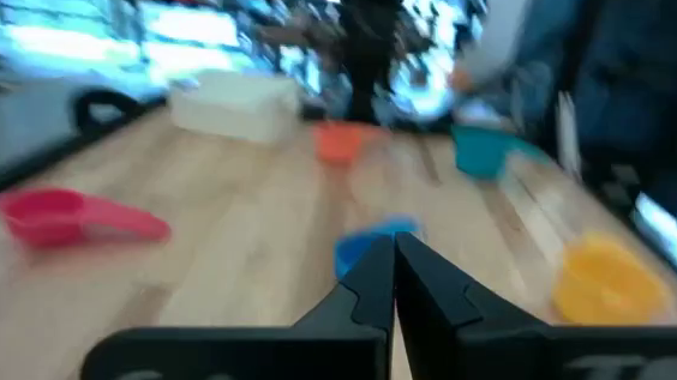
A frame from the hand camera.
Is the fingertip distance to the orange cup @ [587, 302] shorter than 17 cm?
No
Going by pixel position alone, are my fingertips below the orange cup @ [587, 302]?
No
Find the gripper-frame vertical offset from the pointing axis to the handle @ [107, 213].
9.5 cm down
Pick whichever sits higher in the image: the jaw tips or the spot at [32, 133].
The spot at [32, 133]
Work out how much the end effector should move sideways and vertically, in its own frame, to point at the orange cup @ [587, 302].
17.9 cm right, 14.4 cm down
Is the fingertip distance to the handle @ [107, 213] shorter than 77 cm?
Yes
